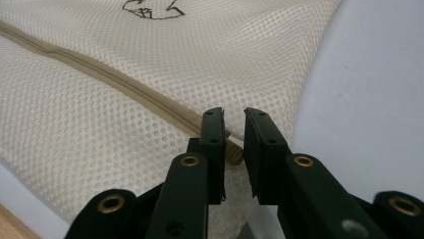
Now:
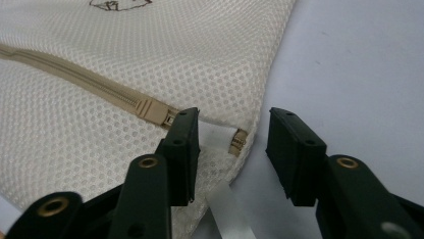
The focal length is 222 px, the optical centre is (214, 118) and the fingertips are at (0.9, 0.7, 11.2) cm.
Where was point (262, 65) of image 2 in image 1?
[296, 93]
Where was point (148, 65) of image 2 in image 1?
[188, 79]
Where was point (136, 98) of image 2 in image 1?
[175, 108]
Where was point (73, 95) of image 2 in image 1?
[115, 100]
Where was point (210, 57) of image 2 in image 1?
[247, 80]
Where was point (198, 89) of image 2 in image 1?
[236, 108]
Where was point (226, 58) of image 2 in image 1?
[263, 83]
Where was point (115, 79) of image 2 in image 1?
[156, 88]
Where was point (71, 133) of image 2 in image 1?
[111, 137]
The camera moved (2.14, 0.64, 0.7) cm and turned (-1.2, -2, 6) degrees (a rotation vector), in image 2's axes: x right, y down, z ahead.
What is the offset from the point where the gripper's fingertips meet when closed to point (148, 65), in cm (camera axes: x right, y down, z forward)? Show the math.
In image 1: (188, 79)
Lens distortion: small
Without the rotation = (188, 79) rotated by (1.2, 2, -6) degrees = (192, 77)
Parallax in x = 192 - 148 = 44 px
Pixels from centre = 192 - 214 = -22 px
Depth = (focal length · move right - pixels from centre · move ahead) / parallax = (222 · 2.14 - (-22) · 0.7) / 44 = (475.08 - (-15.4)) / 44 = 490.48 / 44 = 11.1 cm
Right of the camera = (x - centre x) · depth / focal length = (148 - 214) · 11.1 / 222 = -3.3 cm
Down from the camera = (y - centre y) · depth / focal length = (65 - 118) · 11.1 / 222 = -2.6 cm
From the fingertips = (right, down, depth) - fingertips = (-3.3, -2.6, 11.1) - (0.9, 0.7, 11.2) = (-4.2, -3.3, -0.1) cm
Between the fingers? no
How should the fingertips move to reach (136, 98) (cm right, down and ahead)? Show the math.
In image 1: (175, 108)
Lens distortion: small
Without the rotation = (175, 108) rotated by (1.2, 2, -6) degrees = (182, 107)
Parallax in x = 182 - 136 = 46 px
Pixels from centre = 182 - 214 = -32 px
Depth = (focal length · move right - pixels from centre · move ahead) / parallax = (222 · 2.14 - (-32) · 0.7) / 46 = (475.08 - (-22.4)) / 46 = 497.48 / 46 = 10.8 cm
Right of the camera = (x - centre x) · depth / focal length = (136 - 214) · 10.8 / 222 = -3.8 cm
Down from the camera = (y - centre y) · depth / focal length = (98 - 118) · 10.8 / 222 = -1.0 cm
From the fingertips = (right, down, depth) - fingertips = (-3.8, -1.0, 10.8) - (0.9, 0.7, 11.2) = (-4.7, -1.7, -0.4) cm
Between the fingers? maybe
